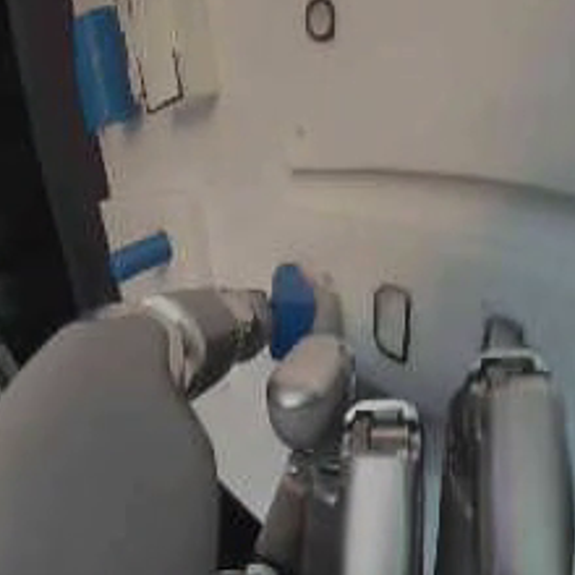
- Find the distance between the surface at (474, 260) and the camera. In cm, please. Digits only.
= 9.7
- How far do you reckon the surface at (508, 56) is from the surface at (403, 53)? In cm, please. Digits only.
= 2.8
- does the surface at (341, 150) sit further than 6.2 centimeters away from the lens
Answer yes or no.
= yes
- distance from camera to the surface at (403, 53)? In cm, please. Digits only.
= 9.2
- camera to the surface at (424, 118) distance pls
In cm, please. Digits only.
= 9.4
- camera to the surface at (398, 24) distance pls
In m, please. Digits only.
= 0.091
